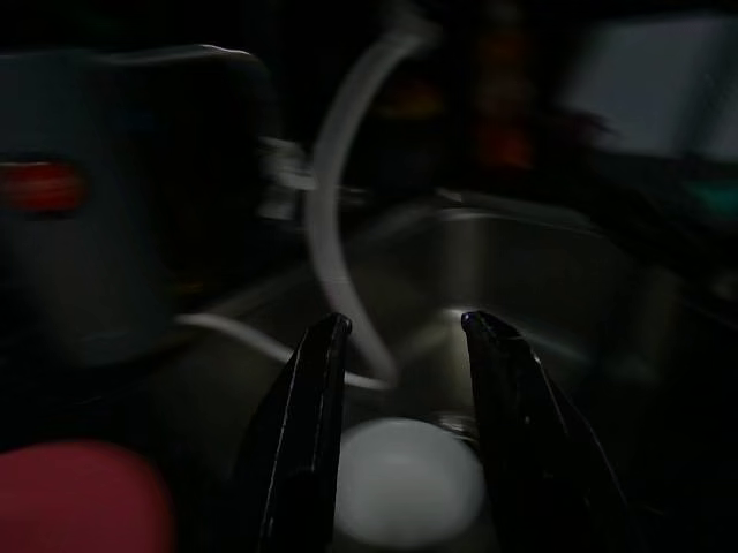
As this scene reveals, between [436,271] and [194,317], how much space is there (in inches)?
13.62

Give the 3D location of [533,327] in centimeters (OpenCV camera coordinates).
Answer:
(22.5, 7.7, 65.2)

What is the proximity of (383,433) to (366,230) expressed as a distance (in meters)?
0.256

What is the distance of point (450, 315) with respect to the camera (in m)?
0.688

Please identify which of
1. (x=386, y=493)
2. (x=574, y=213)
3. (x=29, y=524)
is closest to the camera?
(x=29, y=524)

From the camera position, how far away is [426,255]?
25.96 inches

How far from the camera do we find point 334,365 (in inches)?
3.23

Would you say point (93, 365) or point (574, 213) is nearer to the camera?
point (93, 365)

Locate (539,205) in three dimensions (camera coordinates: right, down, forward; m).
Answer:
(0.225, -0.090, 0.629)

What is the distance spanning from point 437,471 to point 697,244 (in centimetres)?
37.0

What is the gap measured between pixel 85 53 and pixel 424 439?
45.1cm

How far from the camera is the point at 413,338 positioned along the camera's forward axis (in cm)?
65.9

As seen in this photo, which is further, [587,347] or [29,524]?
[587,347]

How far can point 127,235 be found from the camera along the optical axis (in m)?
0.367

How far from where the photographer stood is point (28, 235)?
32.9 cm

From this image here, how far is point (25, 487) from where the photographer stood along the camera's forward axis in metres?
0.263

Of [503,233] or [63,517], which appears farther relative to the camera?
[503,233]

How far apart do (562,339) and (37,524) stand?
58.3 cm

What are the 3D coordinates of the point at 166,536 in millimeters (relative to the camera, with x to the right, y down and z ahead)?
(-103, 133, 234)

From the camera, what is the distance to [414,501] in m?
0.441

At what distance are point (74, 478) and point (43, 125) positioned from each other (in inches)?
8.79

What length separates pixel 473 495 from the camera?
44.1 cm

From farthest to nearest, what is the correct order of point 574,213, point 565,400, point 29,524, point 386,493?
point 574,213 → point 386,493 → point 29,524 → point 565,400
